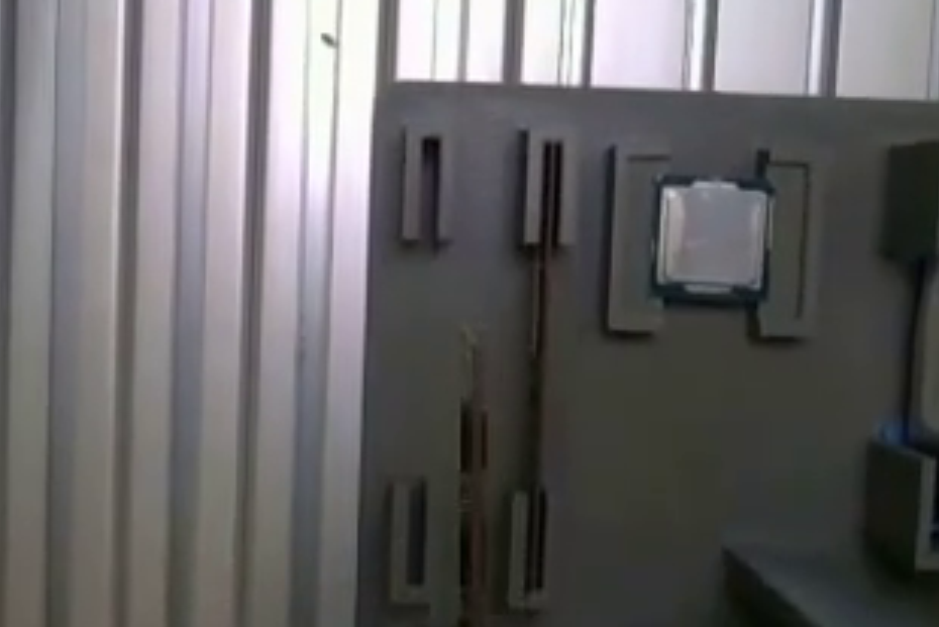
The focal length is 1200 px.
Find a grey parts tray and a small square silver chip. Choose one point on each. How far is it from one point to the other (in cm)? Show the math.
Grey parts tray: pixel (716, 422), depth ≈ 37.9 cm
Small square silver chip: pixel (716, 219), depth ≈ 36.3 cm
Offset across the image ≈ 6.3 cm
Depth offset = 37.9 - 36.3 = 1.6 cm
Total distance = √(offset across the image² + depth offset²) = √(6.3² + 1.6²) = 6.5 cm
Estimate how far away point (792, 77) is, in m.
0.378
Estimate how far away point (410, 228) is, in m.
0.351
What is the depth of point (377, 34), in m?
0.376
